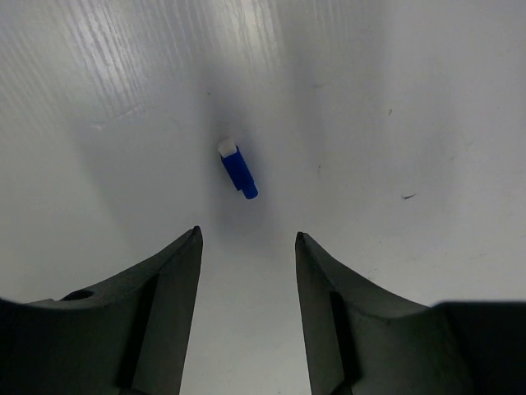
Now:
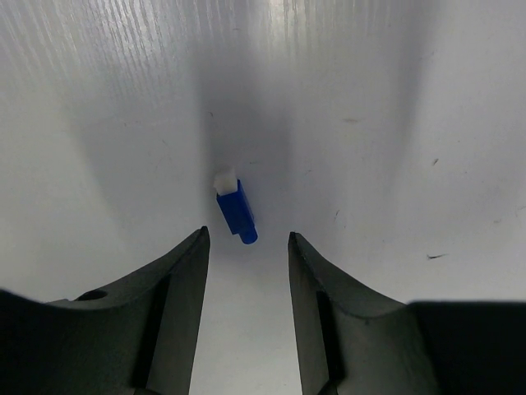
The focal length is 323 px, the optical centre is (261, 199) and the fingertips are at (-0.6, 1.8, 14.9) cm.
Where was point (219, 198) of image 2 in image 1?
[223, 159]
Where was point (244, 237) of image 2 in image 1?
[246, 193]
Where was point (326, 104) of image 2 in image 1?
[296, 75]
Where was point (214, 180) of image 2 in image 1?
[218, 146]
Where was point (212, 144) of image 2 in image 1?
[212, 117]
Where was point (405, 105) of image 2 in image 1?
[359, 69]
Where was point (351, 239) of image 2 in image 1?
[335, 189]
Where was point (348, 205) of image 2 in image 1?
[327, 158]
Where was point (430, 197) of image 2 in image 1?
[393, 143]
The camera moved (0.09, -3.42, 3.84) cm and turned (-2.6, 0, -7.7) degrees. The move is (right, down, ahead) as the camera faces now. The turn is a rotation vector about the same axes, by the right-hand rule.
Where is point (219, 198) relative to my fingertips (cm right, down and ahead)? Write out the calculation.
Match in image 1: (223, 159)
Lens distortion: small
With the camera's turn undone = (223, 159) rotated by (2.6, 0, 7.7) degrees = (229, 139)
Shift in y = 139 − 198 = -59 px
Pixels from centre = 139 − 199 = -60 px
Depth = (focal length × move down − pixels from centre × move ahead) / shift = (323 × (-3.42) − (-60) × 3.84) / (-59) = (-1104.66 − (-230.4)) / (-59) = -874.26 / (-59) = 14.8 cm
Right of the camera = (x − centre x) × depth / focal length = (219 − 261) × 14.8 / 323 = -1.9 cm
Down from the camera = (y − centre y) × depth / focal length = (198 − 199) × 14.8 / 323 = 0.0 cm
Offset = (right, down, depth) − fingertips = (-1.9, 0.0, 14.8) − (-0.6, 1.8, 14.9) = (-1.3, -1.8, -0.1) cm
Would closing now pinch that exact spot? maybe
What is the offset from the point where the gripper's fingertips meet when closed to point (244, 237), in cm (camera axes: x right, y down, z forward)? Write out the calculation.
Match in image 1: (246, 193)
Lens distortion: small
With the camera's turn undone = (246, 193) rotated by (2.6, 0, 7.7) degrees = (248, 176)
Shift in y = 176 − 237 = -61 px
Pixels from centre = 176 − 199 = -23 px
Depth = (focal length × move down − pixels from centre × move ahead) / shift = (323 × (-3.42) − (-23) × 3.84) / (-61) = (-1104.66 − (-88.32)) / (-61) = -1016.34 / (-61) = 16.7 cm
Right of the camera = (x − centre x) × depth / focal length = (244 − 261) × 16.7 / 323 = -0.9 cm
Down from the camera = (y − centre y) × depth / focal length = (237 − 199) × 16.7 / 323 = 2.0 cm
Offset = (right, down, depth) − fingertips = (-0.9, 2.0, 16.7) − (-0.6, 1.8, 14.9) = (-0.3, 0.2, 1.8) cm
Would closing now pinch that exact spot? maybe
